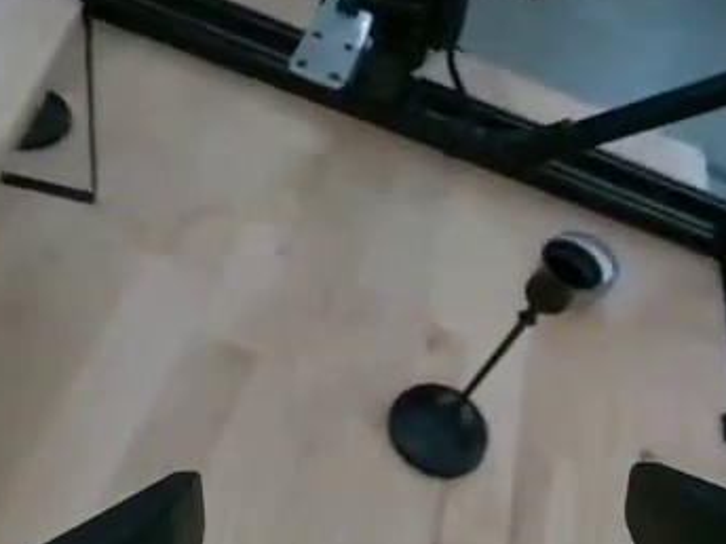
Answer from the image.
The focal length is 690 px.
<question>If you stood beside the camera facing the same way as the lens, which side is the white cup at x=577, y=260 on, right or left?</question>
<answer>Right</answer>
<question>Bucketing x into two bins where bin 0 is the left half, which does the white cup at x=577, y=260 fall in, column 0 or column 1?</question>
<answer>Column 1</answer>
